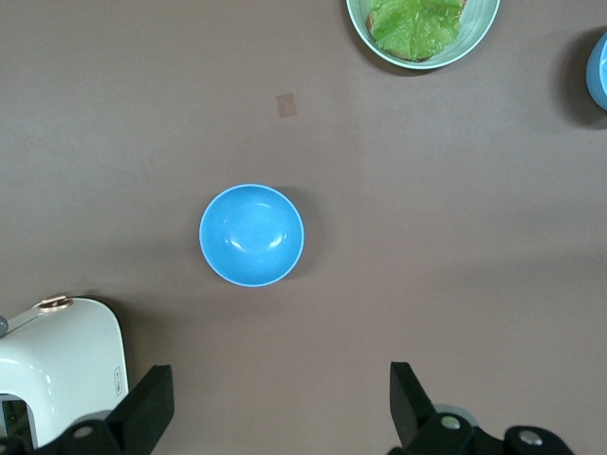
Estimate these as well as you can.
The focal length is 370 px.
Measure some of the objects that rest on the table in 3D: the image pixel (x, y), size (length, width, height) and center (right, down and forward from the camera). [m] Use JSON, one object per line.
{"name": "blue bowl", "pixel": [251, 235], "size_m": [0.133, 0.132, 0.047], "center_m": [-0.068, 0.009, 0.506]}

